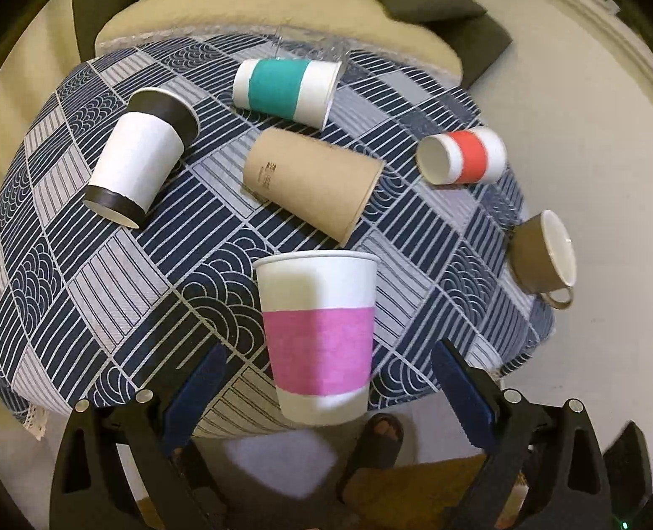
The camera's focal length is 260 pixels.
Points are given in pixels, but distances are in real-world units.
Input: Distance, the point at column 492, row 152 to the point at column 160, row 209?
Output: 32.8 centimeters
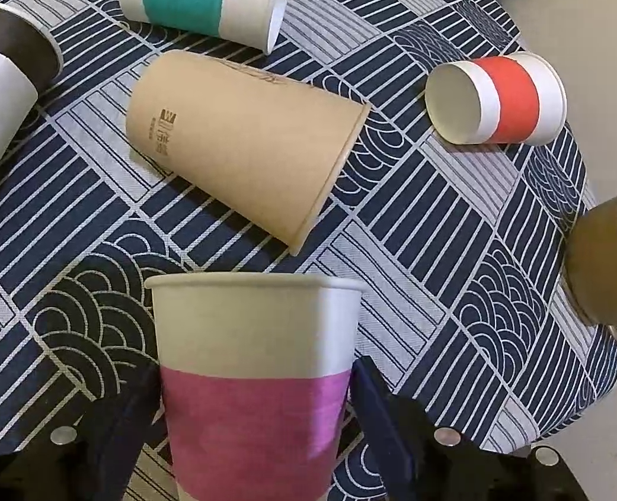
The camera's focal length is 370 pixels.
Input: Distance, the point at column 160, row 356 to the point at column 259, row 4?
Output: 16.4 centimeters
